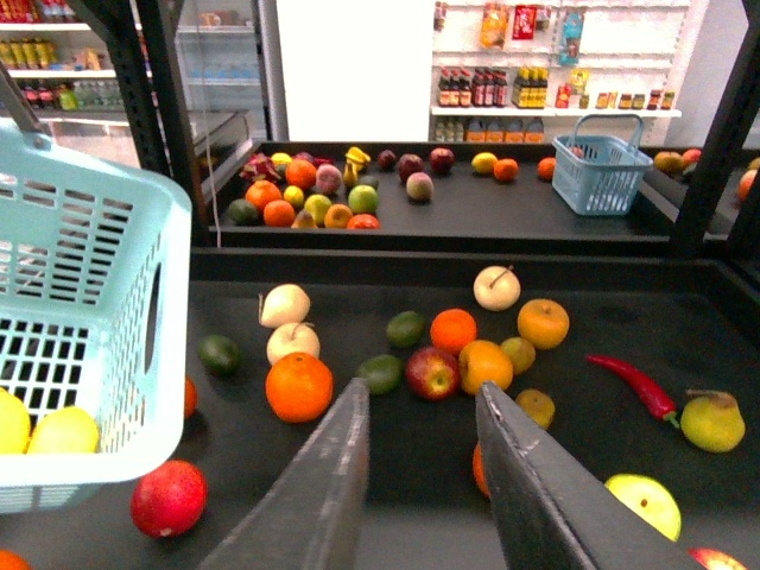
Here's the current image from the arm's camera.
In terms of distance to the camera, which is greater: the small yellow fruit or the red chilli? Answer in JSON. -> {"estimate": "small yellow fruit"}
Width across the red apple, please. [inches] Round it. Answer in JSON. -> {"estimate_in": 3}
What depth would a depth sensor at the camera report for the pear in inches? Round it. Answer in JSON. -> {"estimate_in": 24}
